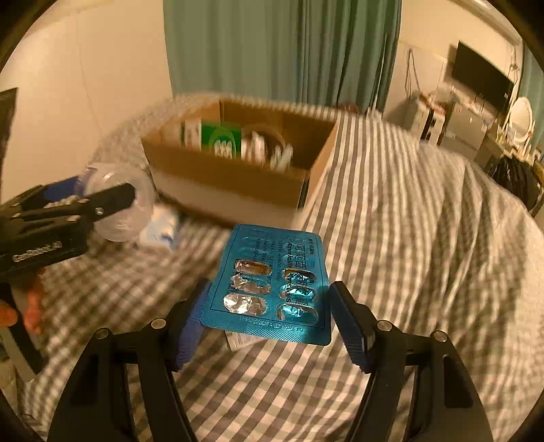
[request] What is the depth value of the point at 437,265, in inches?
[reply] 8.6
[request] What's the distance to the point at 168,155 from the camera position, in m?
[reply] 0.222
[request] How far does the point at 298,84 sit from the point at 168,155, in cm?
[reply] 213.1
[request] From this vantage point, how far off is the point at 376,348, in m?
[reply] 0.063
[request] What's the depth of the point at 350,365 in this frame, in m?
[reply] 0.164
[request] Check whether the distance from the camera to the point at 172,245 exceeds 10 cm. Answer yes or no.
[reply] yes
